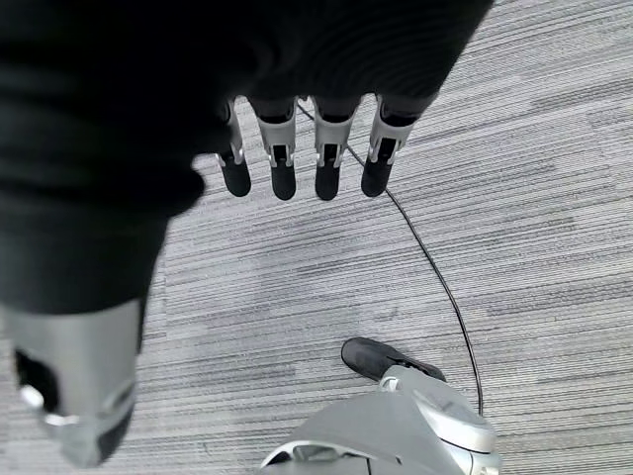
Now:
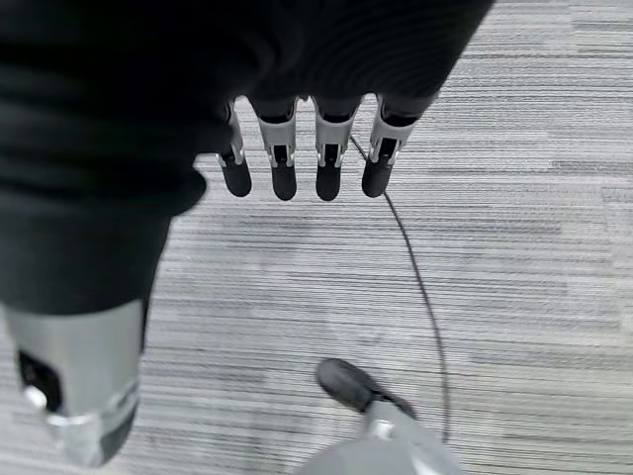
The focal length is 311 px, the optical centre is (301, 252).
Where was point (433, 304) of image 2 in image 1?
[441, 268]
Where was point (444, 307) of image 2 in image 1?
[452, 268]
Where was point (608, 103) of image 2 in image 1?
[575, 33]
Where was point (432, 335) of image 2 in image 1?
[446, 298]
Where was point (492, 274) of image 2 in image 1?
[492, 227]
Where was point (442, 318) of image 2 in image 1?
[452, 279]
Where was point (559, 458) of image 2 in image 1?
[601, 394]
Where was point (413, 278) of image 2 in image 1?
[418, 247]
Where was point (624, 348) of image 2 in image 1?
out of view
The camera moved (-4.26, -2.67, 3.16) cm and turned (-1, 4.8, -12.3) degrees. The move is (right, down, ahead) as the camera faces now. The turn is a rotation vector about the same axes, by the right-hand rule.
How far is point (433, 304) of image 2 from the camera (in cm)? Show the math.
In image 1: (441, 268)
Lens distortion: small
With the camera's turn undone = (441, 268) rotated by (1, -4.8, 12.3) degrees = (405, 288)
Parallax in x = 405 - 433 = -28 px
Pixels from centre = 405 - 301 = 104 px
Depth = (focal length * move right - pixels from centre * move ahead) / parallax = (311 * (-4.26) - 104 * 3.16) / (-28) = (-1324.86 - 328.64) / (-28) = -1653.5 / (-28) = 59.1 cm
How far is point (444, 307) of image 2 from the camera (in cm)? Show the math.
In image 1: (452, 268)
Lens distortion: small
With the camera's turn undone = (452, 268) rotated by (1, -4.8, 12.3) degrees = (415, 290)
Parallax in x = 415 - 444 = -29 px
Pixels from centre = 415 - 301 = 114 px
Depth = (focal length * move right - pixels from centre * move ahead) / parallax = (311 * (-4.26) - 114 * 3.16) / (-29) = (-1324.86 - 360.24) / (-29) = -1685.1 / (-29) = 58.1 cm
